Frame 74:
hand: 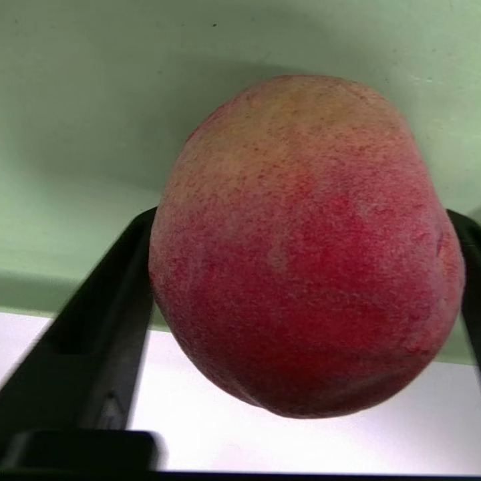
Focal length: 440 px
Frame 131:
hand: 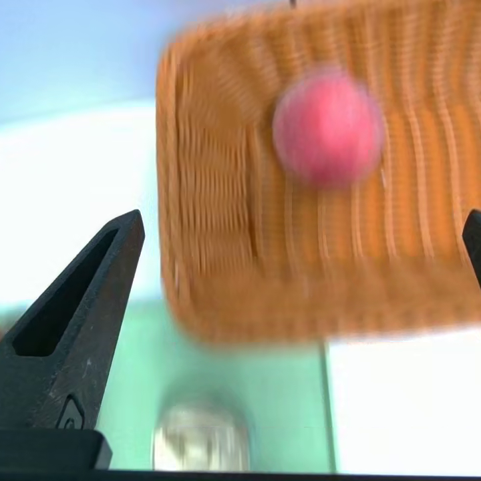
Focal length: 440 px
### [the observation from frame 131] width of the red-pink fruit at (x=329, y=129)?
Around 6.7 cm, I'd say.

